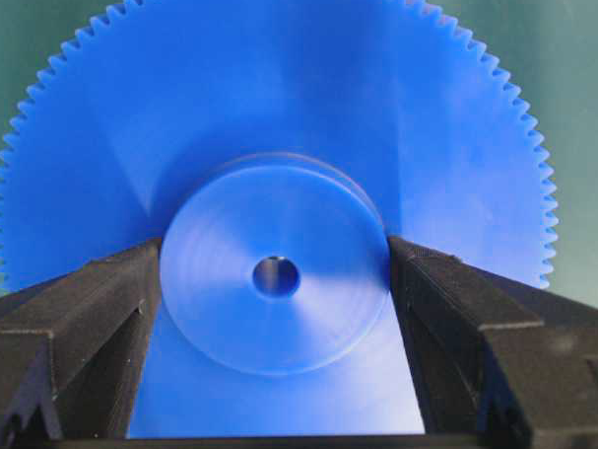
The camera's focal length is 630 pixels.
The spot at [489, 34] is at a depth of 26.4 centimetres.
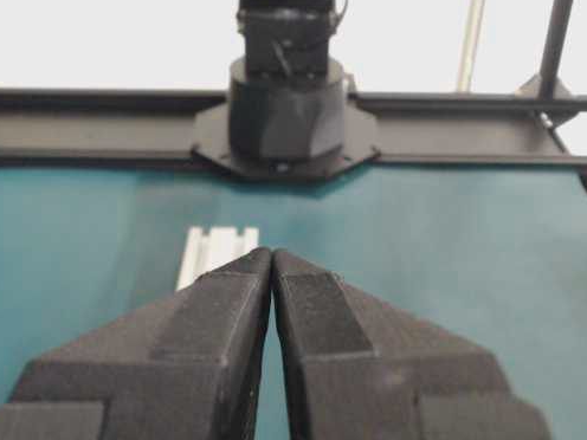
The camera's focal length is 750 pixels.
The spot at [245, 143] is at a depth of 82.5 centimetres.
